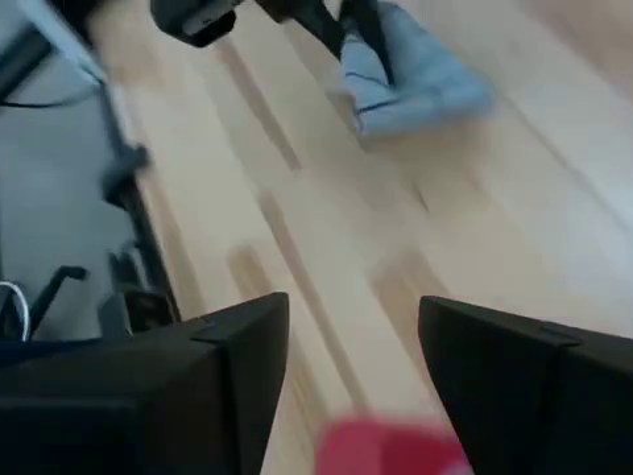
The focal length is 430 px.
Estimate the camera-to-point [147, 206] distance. Roughly 38.4 centimetres
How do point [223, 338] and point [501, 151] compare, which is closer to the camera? Point [223, 338]
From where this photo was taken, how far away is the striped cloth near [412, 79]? Roughly 24.4 centimetres
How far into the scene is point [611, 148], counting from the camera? Roughly 23.0 centimetres
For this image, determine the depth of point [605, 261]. Roughly 21.6 centimetres
